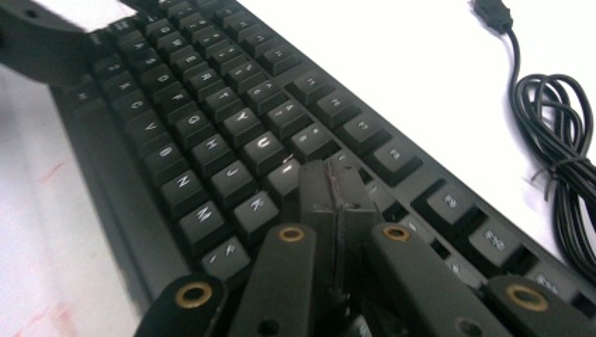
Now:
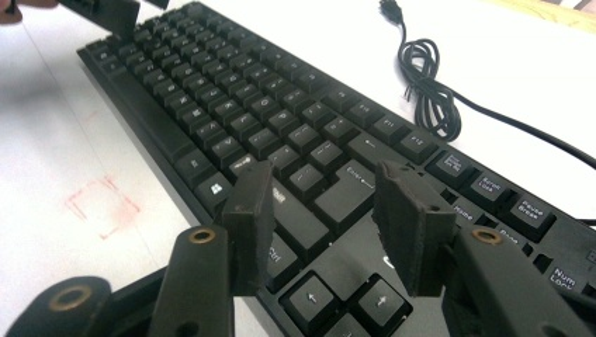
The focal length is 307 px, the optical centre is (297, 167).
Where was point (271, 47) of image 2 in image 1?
[323, 79]
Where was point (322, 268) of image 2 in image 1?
out of view
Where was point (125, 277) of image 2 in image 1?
out of view
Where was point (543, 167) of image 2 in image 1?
out of view
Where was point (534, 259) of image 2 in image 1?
out of view
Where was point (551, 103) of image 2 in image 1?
out of view
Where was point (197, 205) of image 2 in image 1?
out of view
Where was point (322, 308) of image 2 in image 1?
out of view
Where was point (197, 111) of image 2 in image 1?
[205, 210]
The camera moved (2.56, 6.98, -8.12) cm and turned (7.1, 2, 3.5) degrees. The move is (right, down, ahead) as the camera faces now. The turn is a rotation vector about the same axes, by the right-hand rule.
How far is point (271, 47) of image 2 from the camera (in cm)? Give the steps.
Same point in image 1: (323, 79)
Lens distortion: small
Corrected for the turn = (323, 79) rotated by (-7.1, -2, -3.5) degrees = (308, 118)
Parallax in y = 118 − 47 = 71 px
Pixels from centre = 118 − 167 = -49 px
Depth = (focal length × move down − pixels from centre × move ahead) / parallax = (307 × 6.98 − (-49) × (-8.12)) / 71 = (2142.86 − 397.88) / 71 = 1744.98 / 71 = 24.6 cm
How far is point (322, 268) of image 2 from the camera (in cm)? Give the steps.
Same point in image 1: out of view, so can't triangulate
Depth by eye ≈ 13.0 cm
